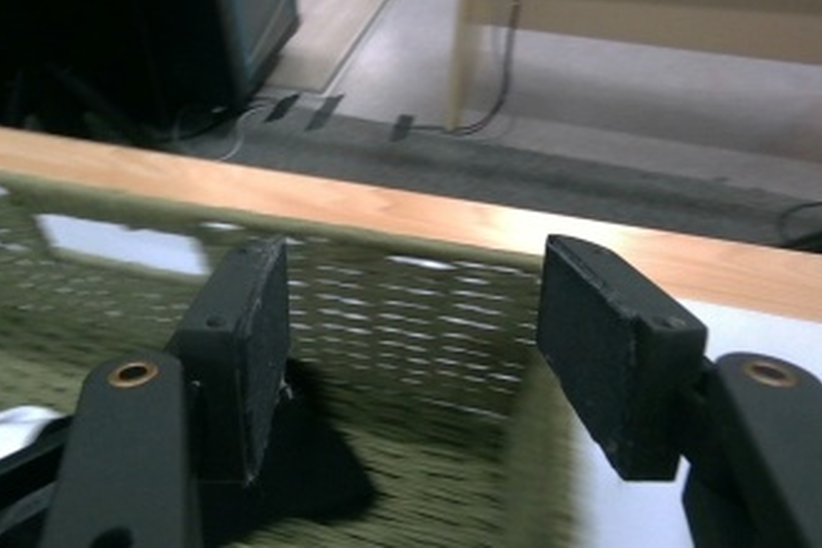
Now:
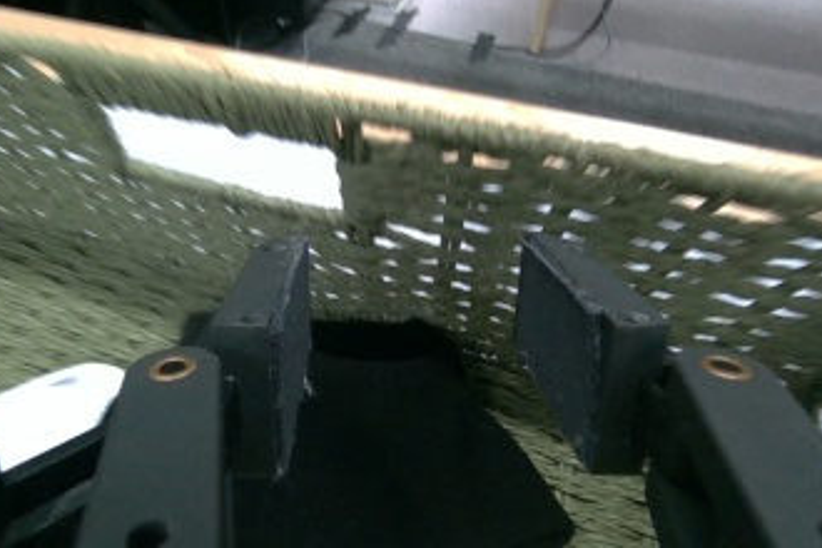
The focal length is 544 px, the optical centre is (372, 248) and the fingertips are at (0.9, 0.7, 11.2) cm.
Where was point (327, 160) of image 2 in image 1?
[198, 245]
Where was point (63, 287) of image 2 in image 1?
[1, 351]
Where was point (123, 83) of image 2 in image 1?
[52, 198]
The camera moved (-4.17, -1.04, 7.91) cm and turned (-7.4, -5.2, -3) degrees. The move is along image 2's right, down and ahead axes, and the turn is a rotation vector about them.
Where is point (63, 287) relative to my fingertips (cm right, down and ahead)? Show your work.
Match in image 1: (1, 351)
Lens distortion: small
With the camera's turn undone = (1, 351) rotated by (7.4, 5.2, 3) degrees = (71, 259)
Shift in y = 259 - 287 = -28 px
Pixels from centre = 259 - 248 = 11 px
Depth = (focal length × move down - pixels from centre × move ahead) / shift = (544 × (-1.04) - 11 × 7.91) / (-28) = (-565.76 - 87.01) / (-28) = -652.77 / (-28) = 23.3 cm
Right of the camera ≈ -13.4 cm
Down from the camera ≈ 1.7 cm
From the fingertips = (right, down, depth) - fingertips = (-13.4, 1.7, 23.3) - (0.9, 0.7, 11.2) = (-14.3, 1.0, 12.1) cm
Between the fingers? no
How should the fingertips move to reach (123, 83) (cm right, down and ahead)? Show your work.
Match in image 1: (52, 198)
Lens distortion: small
With the camera's turn undone = (52, 198) rotated by (7.4, 5.2, 3) degrees = (114, 115)
Shift in y = 115 - 83 = 32 px
Pixels from centre = 115 - 248 = -133 px
Depth = (focal length × move down - pixels from centre × move ahead) / shift = (544 × (-1.04) - (-133) × 7.91) / 32 = (-565.76 - (-1052.03)) / 32 = 486.27 / 32 = 15.2 cm
Right of the camera = (x - centre x) × depth / focal length = (123 - 372) × 15.2 / 544 = -7.0 cm
Down from the camera = (y - centre y) × depth / focal length = (83 - 248) × 15.2 / 544 = -4.6 cm
From the fingertips = (right, down, depth) - fingertips = (-7.0, -4.6, 15.2) - (0.9, 0.7, 11.2) = (-7.9, -5.3, 4.0) cm
Between the fingers? no
